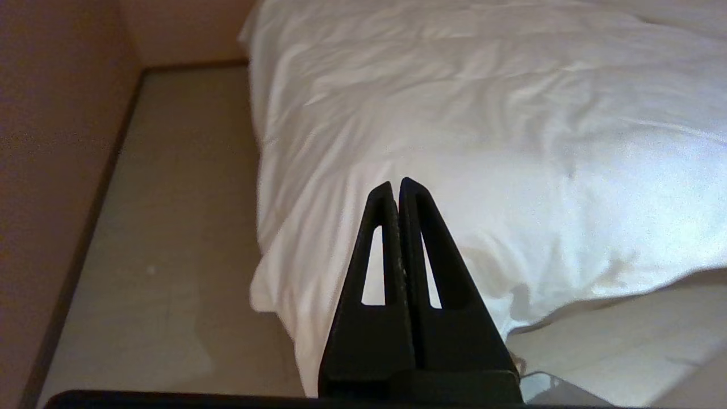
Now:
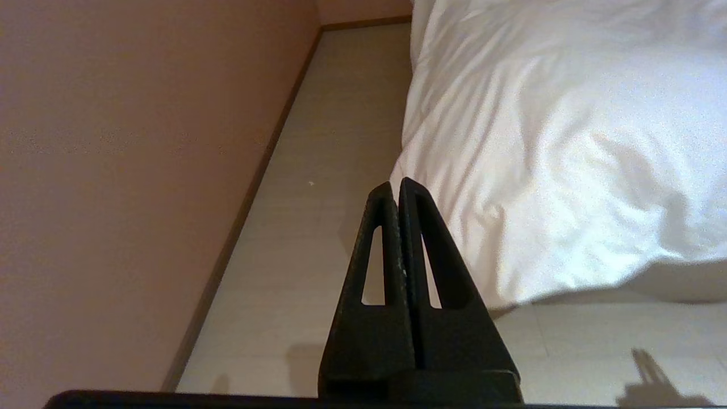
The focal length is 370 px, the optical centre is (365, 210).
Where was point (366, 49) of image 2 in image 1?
[200, 97]
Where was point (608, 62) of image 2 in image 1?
[450, 168]
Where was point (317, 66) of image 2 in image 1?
[142, 117]
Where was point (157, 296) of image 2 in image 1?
out of view
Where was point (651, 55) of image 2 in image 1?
[482, 159]
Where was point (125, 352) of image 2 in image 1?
out of view
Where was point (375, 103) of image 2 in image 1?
[219, 161]
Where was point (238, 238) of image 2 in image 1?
[50, 365]
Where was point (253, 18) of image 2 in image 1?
[41, 72]
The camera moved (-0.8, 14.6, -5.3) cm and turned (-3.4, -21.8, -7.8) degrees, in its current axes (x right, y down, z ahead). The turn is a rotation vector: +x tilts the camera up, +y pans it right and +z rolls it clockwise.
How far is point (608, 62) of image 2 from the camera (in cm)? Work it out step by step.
Match in image 1: (450, 168)
Lens distortion: small
Corrected for the turn = (450, 168) rotated by (3.4, 21.8, 7.8) degrees = (631, 161)
Parallax in y = 161 − 62 = 99 px
Pixels from centre = 161 − 210 = -49 px
Depth = (focal length × move down − pixels from centre × move ahead) ÷ parallax = (370 × 14.6 − (-49) × (-5.3)) ÷ 99 = (5402 − 259.7) ÷ 99 = 5142.3 ÷ 99 = 51.9 cm
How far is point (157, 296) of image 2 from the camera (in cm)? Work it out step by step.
Match in image 1: out of view, so can't triangulate
Depth by eye ≈ 83.8 cm
